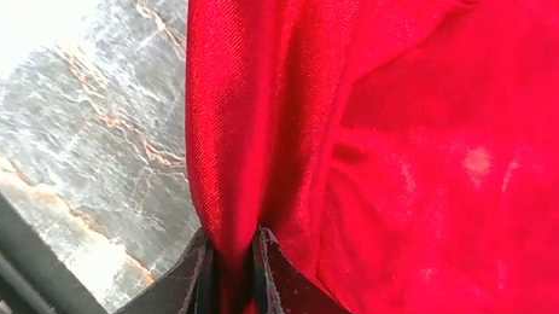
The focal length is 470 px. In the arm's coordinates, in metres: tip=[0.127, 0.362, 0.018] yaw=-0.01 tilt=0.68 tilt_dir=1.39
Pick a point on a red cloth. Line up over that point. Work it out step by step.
Red cloth: pixel (407, 91)
Where the gripper would land: (234, 239)
Offset right in the picture ≈ 0.057 m
Offset up in the picture ≈ 0.046 m
Picture right, in the arm's axes = (cos(yaw), sin(yaw)) = (cos(-0.01), sin(-0.01)) = (1.000, -0.010)
Picture up, in the arm's axes = (-sin(yaw), cos(yaw)) = (0.010, 1.000)
Move = offset right × picture right + offset up × picture up = 0.057 × (1.000, -0.010) + 0.046 × (0.010, 1.000) = (0.057, 0.045) m
New position = tip + move = (0.127, 0.362) + (0.057, 0.045) = (0.184, 0.407) m
Length of the move = √(0.057² + 0.045²) = 0.073 m
Lined up before moving (within 0.02 m)? 0.073 ≥ 0.02, so no
